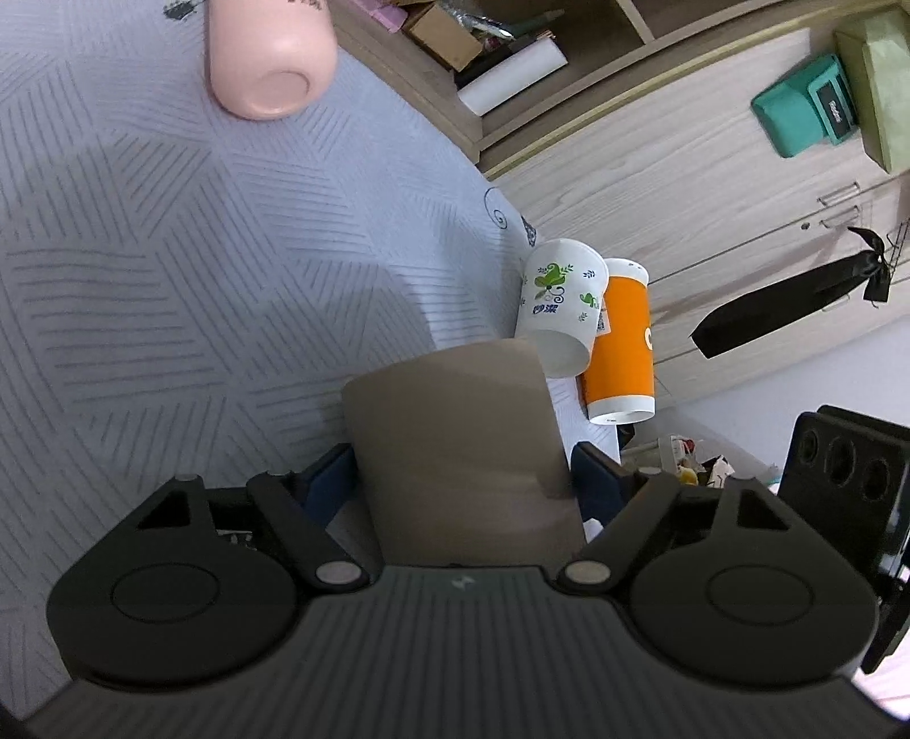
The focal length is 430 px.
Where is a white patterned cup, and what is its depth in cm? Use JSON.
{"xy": [563, 283], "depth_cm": 27.2}
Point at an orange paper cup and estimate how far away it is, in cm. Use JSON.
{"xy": [617, 381], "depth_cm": 33.1}
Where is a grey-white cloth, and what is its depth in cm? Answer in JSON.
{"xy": [200, 270], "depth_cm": 13.0}
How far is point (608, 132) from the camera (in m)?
0.508
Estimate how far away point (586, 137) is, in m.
0.521
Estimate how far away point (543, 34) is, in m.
0.507
